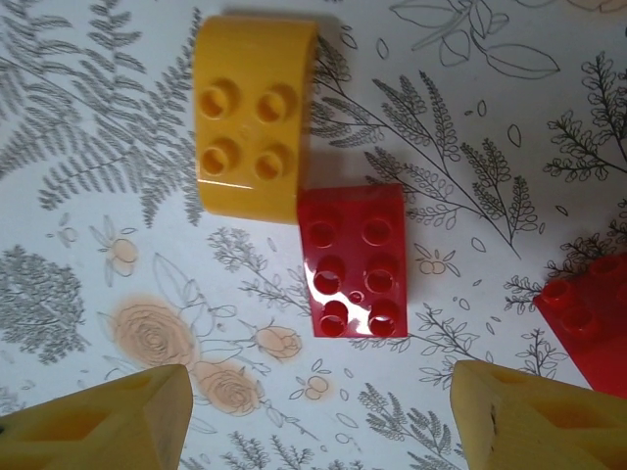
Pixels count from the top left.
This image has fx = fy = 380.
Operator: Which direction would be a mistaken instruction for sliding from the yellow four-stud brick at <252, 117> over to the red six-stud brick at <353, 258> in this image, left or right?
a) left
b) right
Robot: a
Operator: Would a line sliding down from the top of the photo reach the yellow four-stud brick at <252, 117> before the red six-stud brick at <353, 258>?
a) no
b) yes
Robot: b
